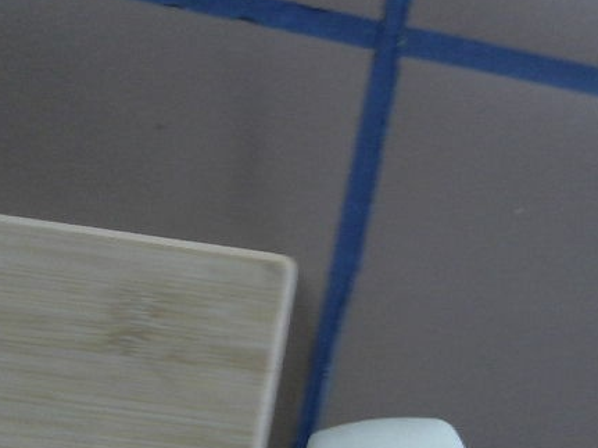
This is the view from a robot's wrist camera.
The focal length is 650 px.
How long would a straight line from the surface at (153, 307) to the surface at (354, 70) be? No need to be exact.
100 mm.
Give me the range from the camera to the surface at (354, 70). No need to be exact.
215 mm.
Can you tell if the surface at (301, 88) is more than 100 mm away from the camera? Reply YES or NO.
YES.
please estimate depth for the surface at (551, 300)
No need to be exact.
213 mm.
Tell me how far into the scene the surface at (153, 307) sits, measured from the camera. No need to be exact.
188 mm.
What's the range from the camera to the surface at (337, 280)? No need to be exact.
208 mm.
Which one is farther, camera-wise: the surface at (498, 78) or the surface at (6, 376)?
The surface at (498, 78).
